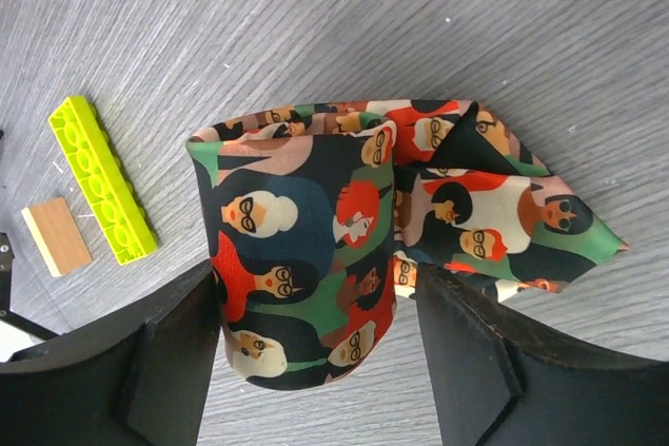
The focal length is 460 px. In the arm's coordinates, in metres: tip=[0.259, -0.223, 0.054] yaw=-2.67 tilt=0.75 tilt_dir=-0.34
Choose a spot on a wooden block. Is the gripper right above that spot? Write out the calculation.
Wooden block: pixel (58, 239)
Going straight down, the gripper lands at: (316, 270)
Gap right in the image ≈ -0.233 m
Gap up in the image ≈ -0.055 m (as if seen from straight overhead; perspective puts the point's pixel above the landing spot)
Image right, in the arm's axes = (cos(yaw), sin(yaw)) = (cos(-2.67), sin(-2.67)) = (-0.891, -0.454)
Image up, in the arm's axes = (-sin(yaw), cos(yaw)) = (0.454, -0.891)
Move = gap right × image right + gap up × image up = -0.233 × (-0.891, -0.454) + (-0.055) × (0.454, -0.891) = (0.183, 0.155) m
New position = tip + move = (0.259, -0.223) + (0.183, 0.155) = (0.442, -0.068) m
Length of the move = √(0.183² + 0.155²) = 0.240 m
Lined up (within 0.02 m)? 0.240 ≥ 0.02, so no
